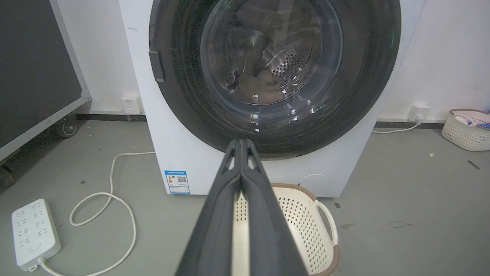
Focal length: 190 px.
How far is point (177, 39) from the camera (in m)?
0.367
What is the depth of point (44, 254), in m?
0.473
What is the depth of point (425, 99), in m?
1.034
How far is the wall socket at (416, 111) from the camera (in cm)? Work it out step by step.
Physical span ≈ 11.0 cm
Opposite edges: (410, 108), (427, 117)
Span in pixels = √((427 - 410)² + (117 - 108)²) = 19 px
Distance from the camera = focal length × physical span / span in pixels = 190 × 11.0 / 19 = 110.0 cm
